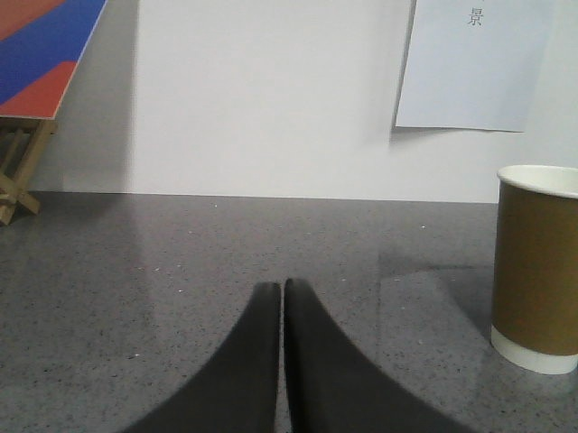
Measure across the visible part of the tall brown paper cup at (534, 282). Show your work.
Real span ≈ 14.8 cm
Edge pixels: (534, 166), (534, 370)
Span in the image = 370 - 166 = 204 px
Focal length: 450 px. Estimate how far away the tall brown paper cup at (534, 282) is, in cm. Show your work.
Depth = focal length · real span / span in the image = 450 · 14.8 / 204 = 32.6 cm
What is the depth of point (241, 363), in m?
0.078
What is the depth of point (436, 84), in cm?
64.1
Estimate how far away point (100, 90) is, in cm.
65.6
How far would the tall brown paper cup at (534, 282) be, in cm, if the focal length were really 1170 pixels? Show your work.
Depth = focal length · real span / span in the image = 1170 · 14.8 / 204 = 84.9 cm
